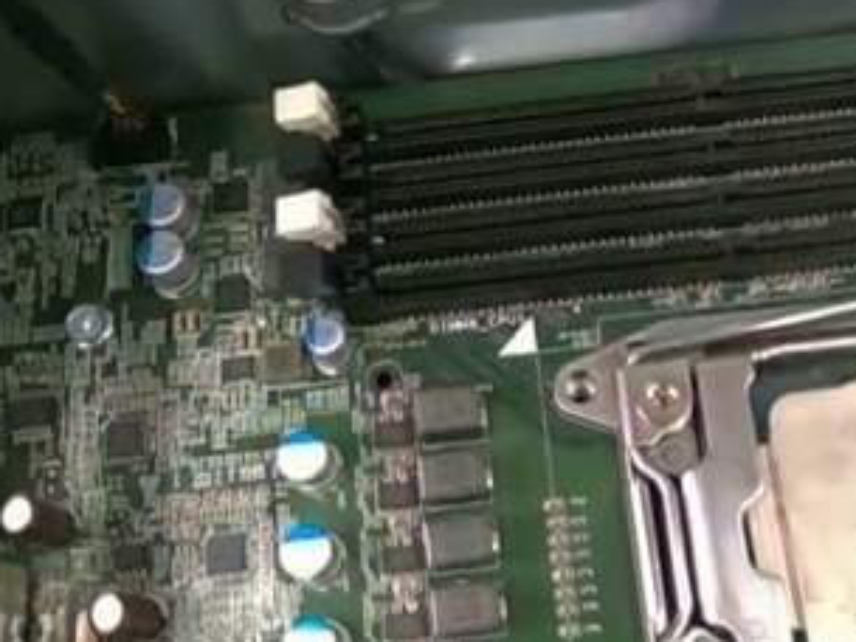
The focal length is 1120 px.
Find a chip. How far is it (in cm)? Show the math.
Position in the image: (457, 474)
Endpoints: (421, 479), (491, 473)
Size in the image = sqrt((491 - 421)^2 + (479 - 473)^2) = 70 px
Physical size ≈ 1.1 cm
Distance = focal length * physical size / size in the image = 1120 * 1.1 / 70 = 17.6 cm
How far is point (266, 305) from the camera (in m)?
0.193
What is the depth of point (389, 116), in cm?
20.4
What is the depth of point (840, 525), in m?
0.170
